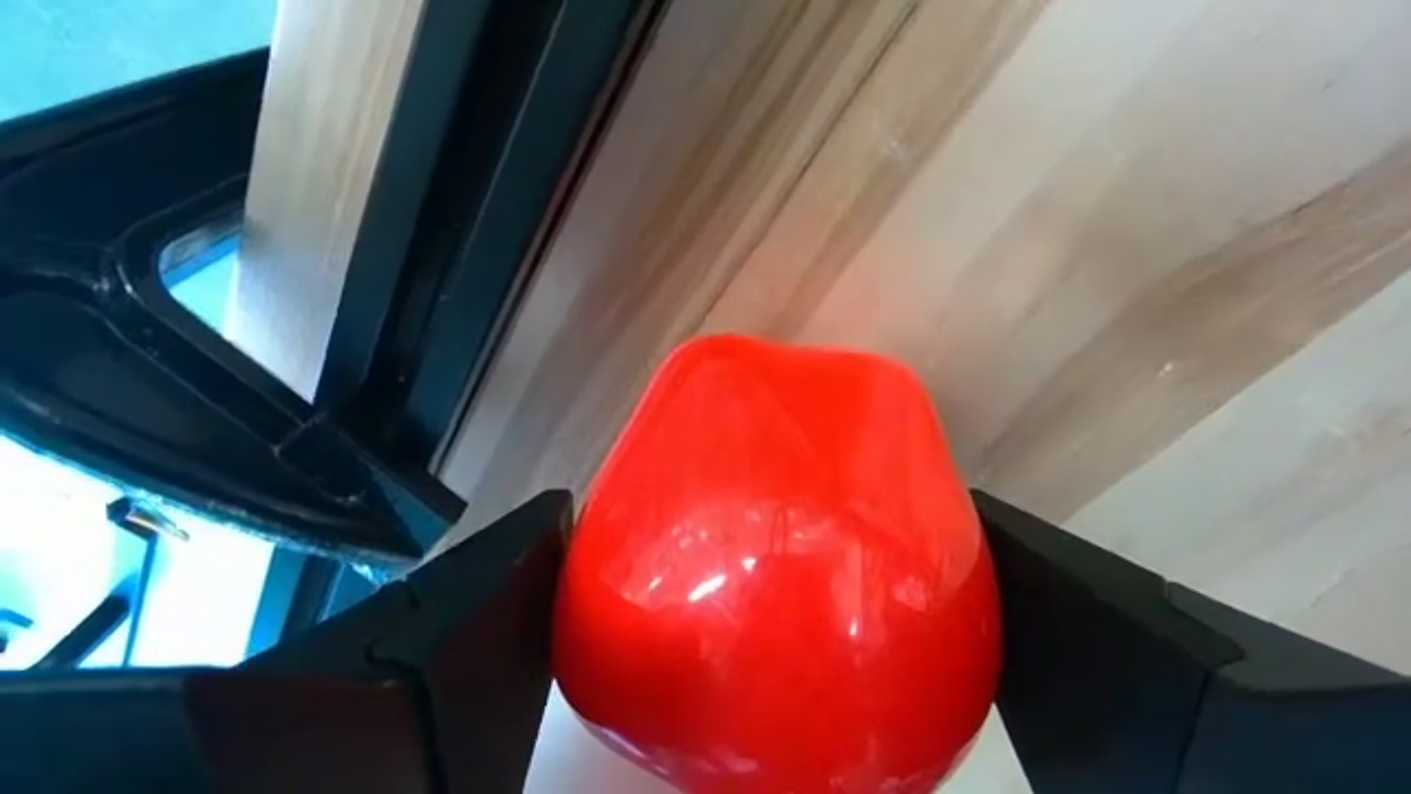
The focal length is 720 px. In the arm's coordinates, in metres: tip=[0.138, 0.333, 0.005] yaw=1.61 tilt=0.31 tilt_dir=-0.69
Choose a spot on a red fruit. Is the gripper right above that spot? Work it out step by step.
Red fruit: at (777, 620)
Spot straight below the gripper: (777, 528)
Gap right in the image ≈ 0.003 m
Gap up in the image ≈ 0.017 m, after correcting for the viewing angle (in raw pixels, the point is below the landing spot)
Image right, in the arm's axes = (cos(yaw), sin(yaw)) = (cos(1.61), sin(1.61)) = (-0.039, 0.999)
Image up, in the arm's axes = (-sin(yaw), cos(yaw)) = (-0.999, -0.039)
Move = gap right × image right + gap up × image up = 0.003 × (-0.039, 0.999) + 0.017 × (-0.999, -0.039) = (-0.017, 0.002) m
New position = tip + move = (0.138, 0.333) + (-0.017, 0.002) = (0.121, 0.335) m
Length of the move = √((-0.017)² + 0.002²) = 0.017 m
Lined up (within 0.02 m)? 0.017 < 0.02, so yes
